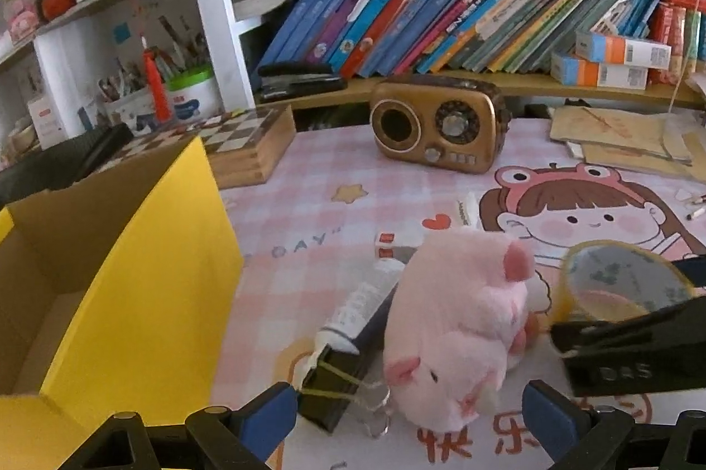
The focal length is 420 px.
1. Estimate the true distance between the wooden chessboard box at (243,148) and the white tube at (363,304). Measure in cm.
about 27.0 centimeters
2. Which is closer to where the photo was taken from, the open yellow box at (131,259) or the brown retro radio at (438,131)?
the open yellow box
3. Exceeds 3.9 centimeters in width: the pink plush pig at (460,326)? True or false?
true
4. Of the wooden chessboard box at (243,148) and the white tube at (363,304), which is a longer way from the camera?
the wooden chessboard box
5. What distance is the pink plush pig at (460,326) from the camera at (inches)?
about 7.5 inches
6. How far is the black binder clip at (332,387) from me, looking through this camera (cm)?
about 19.8 centimeters
